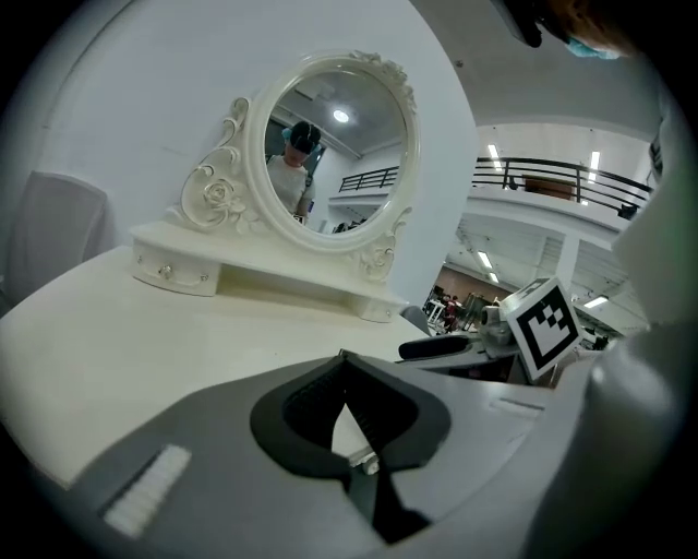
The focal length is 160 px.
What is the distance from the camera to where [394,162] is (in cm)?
435.2

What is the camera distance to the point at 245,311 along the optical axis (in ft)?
0.915

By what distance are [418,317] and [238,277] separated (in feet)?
2.905

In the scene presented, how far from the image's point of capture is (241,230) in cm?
34.1

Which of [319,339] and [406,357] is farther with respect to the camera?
[319,339]

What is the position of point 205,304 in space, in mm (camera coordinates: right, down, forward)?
(-250, 47, 237)

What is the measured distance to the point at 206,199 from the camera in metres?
0.265

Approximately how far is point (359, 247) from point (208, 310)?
16.64 inches

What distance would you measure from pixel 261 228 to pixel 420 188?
1.973 ft

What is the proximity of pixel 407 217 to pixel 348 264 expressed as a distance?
289 mm

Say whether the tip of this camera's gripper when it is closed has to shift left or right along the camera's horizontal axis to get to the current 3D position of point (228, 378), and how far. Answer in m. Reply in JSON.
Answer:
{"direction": "left", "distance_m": 0.144}

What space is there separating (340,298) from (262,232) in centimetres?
30.8

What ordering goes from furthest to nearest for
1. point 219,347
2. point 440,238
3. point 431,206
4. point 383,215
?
point 440,238 → point 431,206 → point 383,215 → point 219,347

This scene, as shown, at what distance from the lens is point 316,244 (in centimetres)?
43.7

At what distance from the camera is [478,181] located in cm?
270.5

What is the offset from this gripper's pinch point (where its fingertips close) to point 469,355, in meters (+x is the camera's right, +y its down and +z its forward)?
(0.107, 0.020, 0.015)

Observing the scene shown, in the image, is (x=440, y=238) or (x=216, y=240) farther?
(x=440, y=238)

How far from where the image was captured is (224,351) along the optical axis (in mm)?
178

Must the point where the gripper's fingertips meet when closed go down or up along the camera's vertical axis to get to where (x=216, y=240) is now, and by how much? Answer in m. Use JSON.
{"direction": "up", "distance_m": 0.137}

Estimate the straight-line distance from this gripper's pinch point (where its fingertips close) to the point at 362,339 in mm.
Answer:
284

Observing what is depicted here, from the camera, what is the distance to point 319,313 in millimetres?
405

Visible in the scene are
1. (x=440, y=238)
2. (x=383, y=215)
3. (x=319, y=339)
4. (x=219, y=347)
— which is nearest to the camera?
(x=219, y=347)

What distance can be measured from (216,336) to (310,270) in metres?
0.302

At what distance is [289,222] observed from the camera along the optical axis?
14.92 inches

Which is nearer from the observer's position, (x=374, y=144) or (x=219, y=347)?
(x=219, y=347)

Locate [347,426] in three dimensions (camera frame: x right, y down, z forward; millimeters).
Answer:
(1, 175, 154)

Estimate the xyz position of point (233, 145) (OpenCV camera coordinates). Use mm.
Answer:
(-246, -287, 259)
